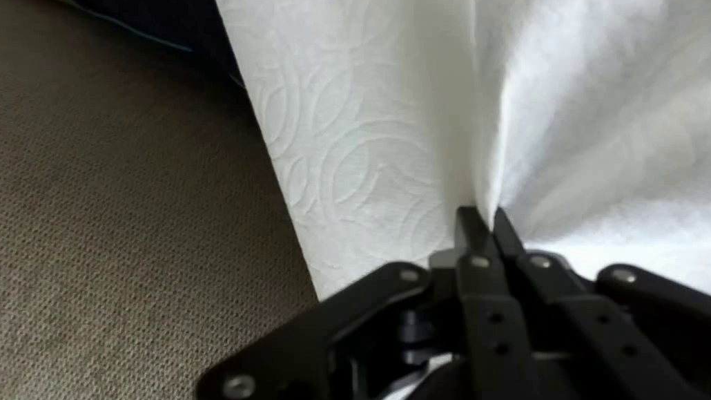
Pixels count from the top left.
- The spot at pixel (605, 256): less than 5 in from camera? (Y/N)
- N
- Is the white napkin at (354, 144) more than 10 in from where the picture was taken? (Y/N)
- N
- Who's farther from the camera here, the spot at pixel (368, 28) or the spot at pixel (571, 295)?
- the spot at pixel (368, 28)
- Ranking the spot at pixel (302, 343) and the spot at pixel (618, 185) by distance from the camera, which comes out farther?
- the spot at pixel (618, 185)
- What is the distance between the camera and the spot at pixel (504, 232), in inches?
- 5.7 in
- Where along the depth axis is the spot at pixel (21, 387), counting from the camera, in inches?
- 11.7 in
